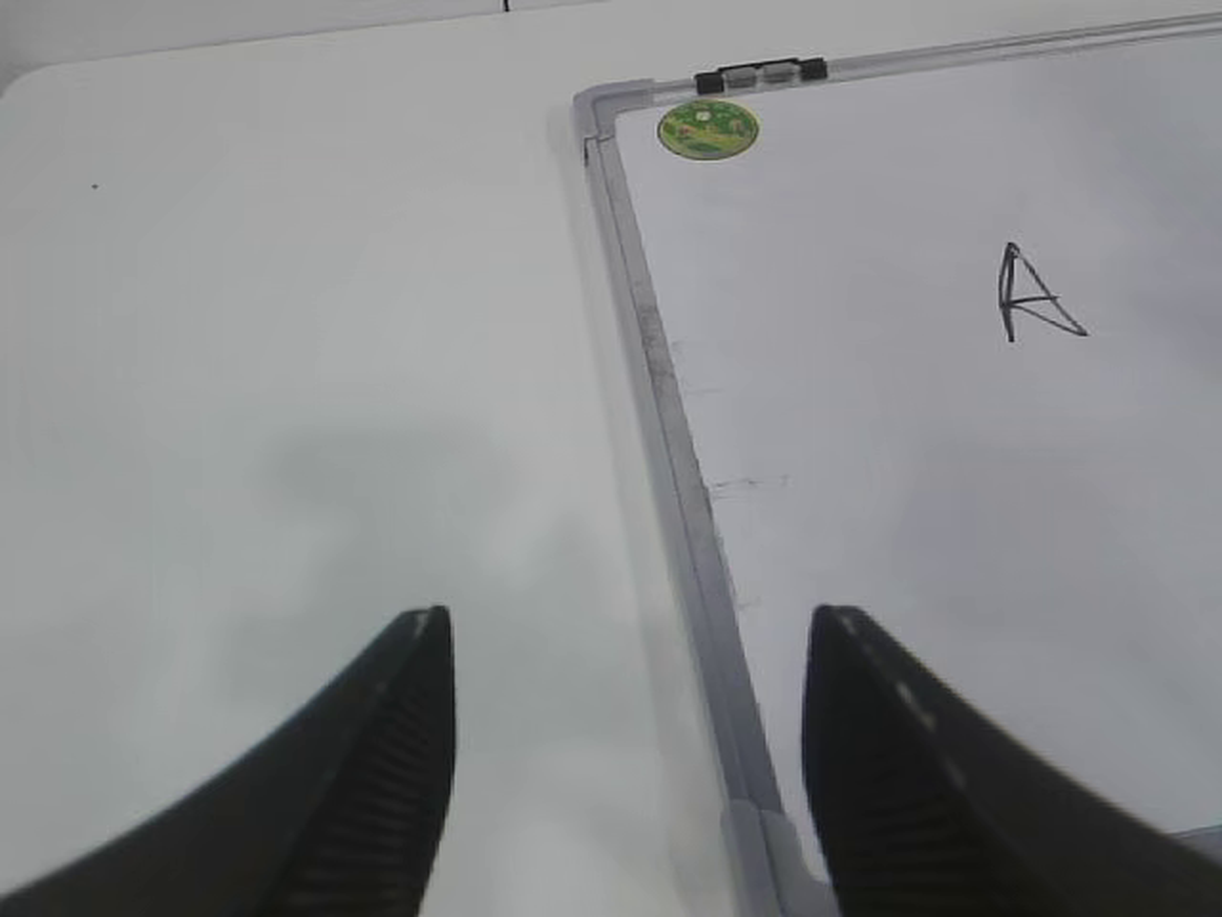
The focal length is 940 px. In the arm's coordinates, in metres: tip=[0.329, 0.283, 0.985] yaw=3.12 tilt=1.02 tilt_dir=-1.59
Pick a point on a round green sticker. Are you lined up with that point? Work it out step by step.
Round green sticker: at (707, 132)
Spot straight below the gripper: below the image
Gap right in the image ~ 0.045 m
Gap up in the image ~ 0.387 m
Image right, in the arm's axes = (cos(yaw), sin(yaw)) = (cos(3.12), sin(3.12)) = (-1.000, 0.022)
Image up, in the arm's axes = (-sin(yaw), cos(yaw)) = (-0.022, -1.000)
Move = gap right * image right + gap up * image up = 0.045 * (-1.000, 0.022) + 0.387 * (-0.022, -1.000) = (-0.054, -0.386) m
Target = tip + move = (0.329, 0.283) + (-0.054, -0.386) = (0.275, -0.103) m
Length of the move = sqrt((-0.054)**2 + (-0.386)**2) = 0.390 m
Lined up (within 0.02 m)? 0.390 >= 0.02, so no
